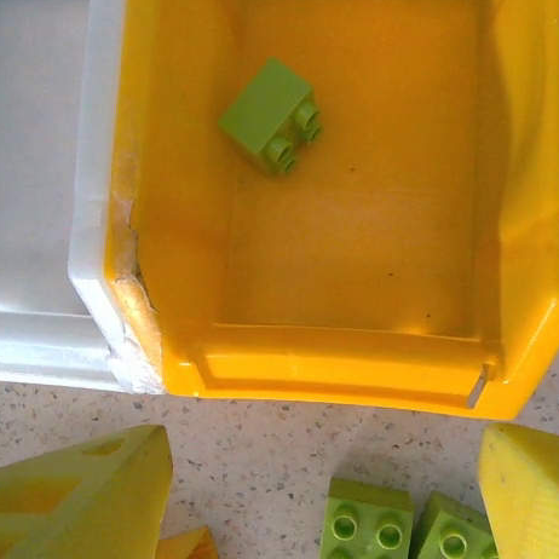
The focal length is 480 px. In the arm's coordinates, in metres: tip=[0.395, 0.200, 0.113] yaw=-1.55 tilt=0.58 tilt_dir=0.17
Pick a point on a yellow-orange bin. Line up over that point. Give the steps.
Yellow-orange bin: pixel (339, 372)
Where the gripper would land: (341, 399)
Gap right in the picture ~ 0.000 m
Gap up in the picture ~ 0.010 m
Picture right, in the arm's axes = (cos(yaw), sin(yaw)) = (cos(-1.55), sin(-1.55)) = (0.021, -1.000)
Picture up, in the arm's axes = (-sin(yaw), cos(yaw)) = (1.000, 0.021)
Move = gap right * picture right + gap up * picture up = 0.000 * (0.021, -1.000) + 0.010 * (1.000, 0.021) = (0.010, 0.000) m
Target = tip + move = (0.395, 0.200) + (0.010, 0.000) = (0.405, 0.200) m
Distance to move = sqrt(0.010**2 + 0.000**2) = 0.010 m
Lined up before the move (within 0.02 m)? 0.010 < 0.02, so yes
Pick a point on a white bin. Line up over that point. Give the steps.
White bin: pixel (13, 329)
Where the gripper would land: (341, 399)
Gap right in the picture ~ -0.113 m
Gap up in the picture ~ 0.024 m
Picture right, in the arm's axes = (cos(yaw), sin(yaw)) = (cos(-1.55), sin(-1.55)) = (0.021, -1.000)
Picture up, in the arm's axes = (-sin(yaw), cos(yaw)) = (1.000, 0.021)
Move = gap right * picture right + gap up * picture up = -0.113 * (0.021, -1.000) + 0.024 * (1.000, 0.021) = (0.022, 0.114) m
Target = tip + move = (0.395, 0.200) + (0.022, 0.114) = (0.417, 0.314) m
Distance to move = sqrt(0.022**2 + 0.114**2) = 0.116 m
Lined up before the move (within 0.02 m)? 0.116 >= 0.02, so no
